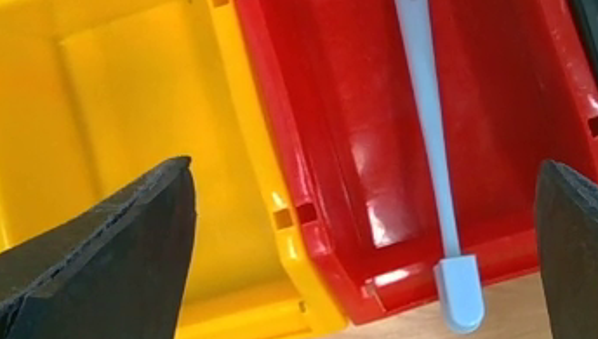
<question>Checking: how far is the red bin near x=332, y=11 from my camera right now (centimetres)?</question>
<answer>I'd estimate 35.3 centimetres.</answer>
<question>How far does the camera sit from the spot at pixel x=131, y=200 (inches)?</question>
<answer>4.7 inches, roughly.</answer>
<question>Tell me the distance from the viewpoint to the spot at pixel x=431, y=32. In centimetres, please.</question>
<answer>Approximately 33.0 centimetres.</answer>
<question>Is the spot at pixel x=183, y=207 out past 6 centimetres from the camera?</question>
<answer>yes</answer>
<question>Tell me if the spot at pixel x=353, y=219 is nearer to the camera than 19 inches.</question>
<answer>yes</answer>
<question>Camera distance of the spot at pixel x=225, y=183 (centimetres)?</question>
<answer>Close to 37.1 centimetres.</answer>
